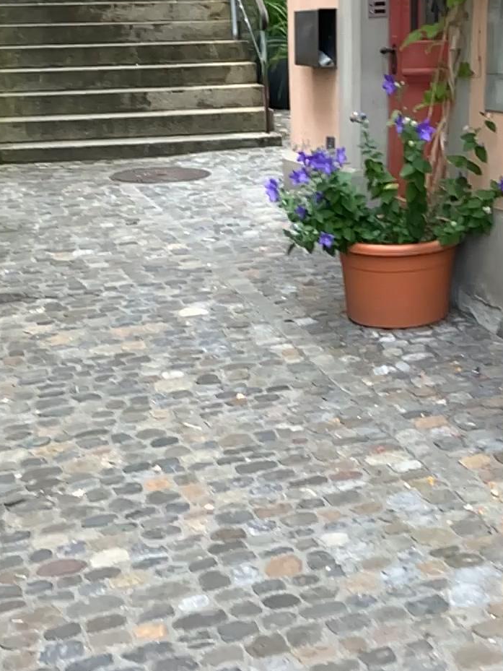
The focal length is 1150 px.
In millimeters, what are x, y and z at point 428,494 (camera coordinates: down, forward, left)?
(462, 3327, -516)

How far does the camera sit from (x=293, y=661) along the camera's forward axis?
2.57m

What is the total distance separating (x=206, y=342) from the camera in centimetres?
461

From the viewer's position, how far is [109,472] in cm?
354

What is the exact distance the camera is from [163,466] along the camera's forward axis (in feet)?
11.7

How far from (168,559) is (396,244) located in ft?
6.30

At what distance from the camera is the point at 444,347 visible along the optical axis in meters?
4.47

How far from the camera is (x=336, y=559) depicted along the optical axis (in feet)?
9.80

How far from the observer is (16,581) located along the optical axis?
116 inches

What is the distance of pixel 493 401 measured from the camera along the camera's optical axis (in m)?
3.95

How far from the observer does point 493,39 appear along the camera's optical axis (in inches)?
188

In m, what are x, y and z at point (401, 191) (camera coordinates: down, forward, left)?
(-0.57, 4.60, -0.59)

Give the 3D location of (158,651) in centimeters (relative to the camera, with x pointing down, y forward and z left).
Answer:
(73, 263, 22)
